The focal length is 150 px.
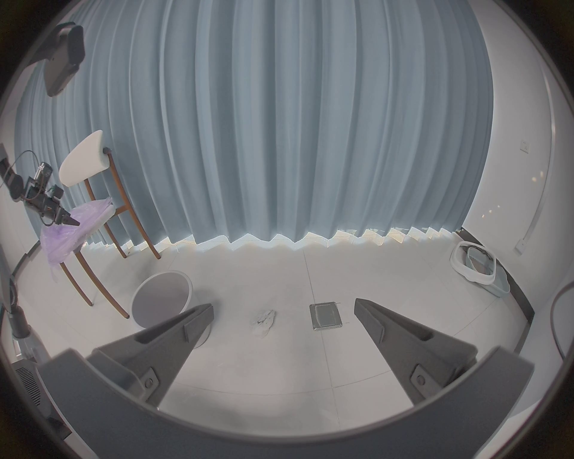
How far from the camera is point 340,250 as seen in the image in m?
0.896

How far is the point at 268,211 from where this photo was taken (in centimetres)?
80.5

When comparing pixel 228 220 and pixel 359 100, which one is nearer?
pixel 359 100

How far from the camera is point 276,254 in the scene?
871mm

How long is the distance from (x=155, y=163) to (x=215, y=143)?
363 mm

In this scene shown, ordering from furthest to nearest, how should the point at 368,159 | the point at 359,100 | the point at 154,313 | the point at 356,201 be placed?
the point at 356,201 > the point at 368,159 > the point at 359,100 > the point at 154,313

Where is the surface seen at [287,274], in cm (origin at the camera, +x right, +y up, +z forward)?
(0.4, -22.1, 75.4)

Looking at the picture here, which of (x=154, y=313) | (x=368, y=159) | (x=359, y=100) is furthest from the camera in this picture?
(x=368, y=159)

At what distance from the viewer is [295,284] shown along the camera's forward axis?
2.318 feet

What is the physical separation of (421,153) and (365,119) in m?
0.353

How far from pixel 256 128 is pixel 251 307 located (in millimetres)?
743

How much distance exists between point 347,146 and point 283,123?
0.296 metres

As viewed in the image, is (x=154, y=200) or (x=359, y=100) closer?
(x=359, y=100)

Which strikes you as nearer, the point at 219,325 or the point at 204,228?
the point at 219,325

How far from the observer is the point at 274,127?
59.0 cm

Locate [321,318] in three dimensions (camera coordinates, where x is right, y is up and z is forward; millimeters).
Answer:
(143, -357, 568)

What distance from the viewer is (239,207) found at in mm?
842

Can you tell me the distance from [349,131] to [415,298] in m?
0.841

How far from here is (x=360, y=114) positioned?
1.733 ft

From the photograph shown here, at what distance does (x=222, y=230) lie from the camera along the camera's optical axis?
906mm

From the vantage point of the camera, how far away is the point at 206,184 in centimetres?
74.2

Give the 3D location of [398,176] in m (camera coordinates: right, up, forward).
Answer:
(0.571, 0.272, 0.658)

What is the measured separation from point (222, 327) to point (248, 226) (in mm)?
576
